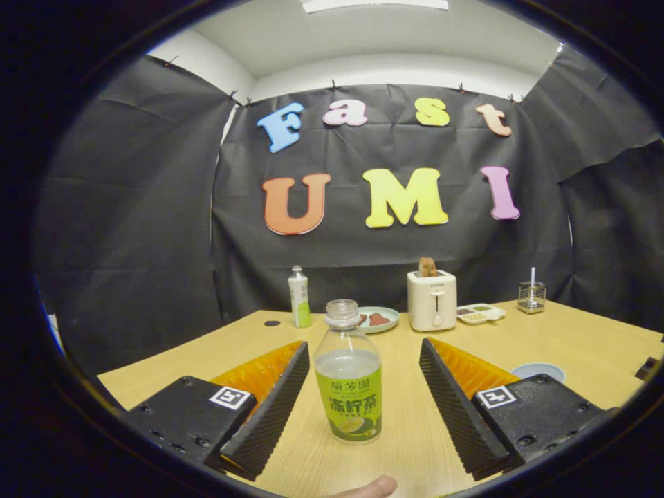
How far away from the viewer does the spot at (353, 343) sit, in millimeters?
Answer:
Around 156 mm
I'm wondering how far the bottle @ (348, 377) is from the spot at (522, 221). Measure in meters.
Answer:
Around 1.051 m
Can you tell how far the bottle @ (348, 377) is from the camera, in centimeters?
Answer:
Around 13.5 cm
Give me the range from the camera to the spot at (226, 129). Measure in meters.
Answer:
Around 1.005 m
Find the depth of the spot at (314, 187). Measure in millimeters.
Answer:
Around 930 mm
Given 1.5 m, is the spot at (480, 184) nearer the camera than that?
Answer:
Yep
